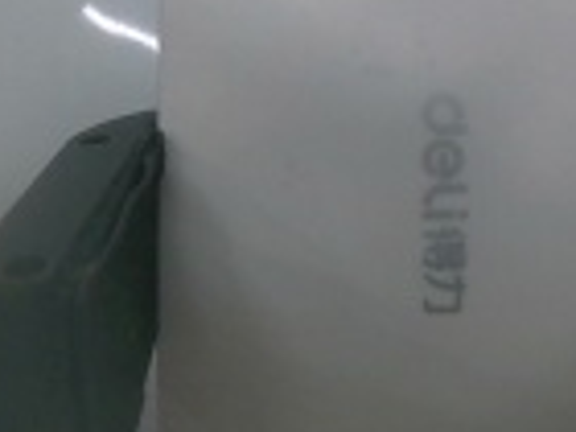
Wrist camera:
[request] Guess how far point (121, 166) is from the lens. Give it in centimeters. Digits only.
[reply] 8.8
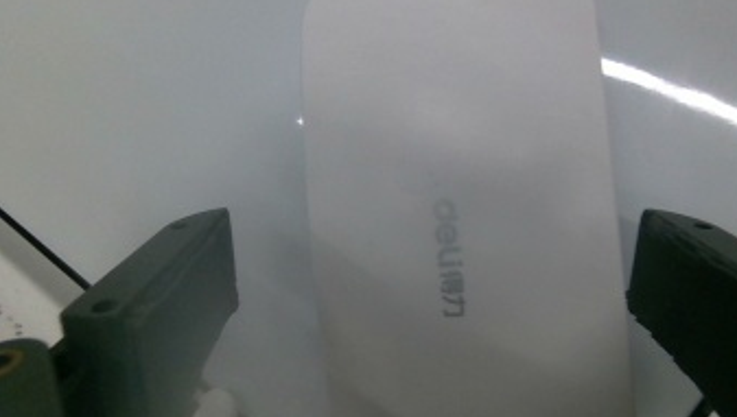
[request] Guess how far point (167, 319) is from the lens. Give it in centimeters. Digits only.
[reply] 7.0
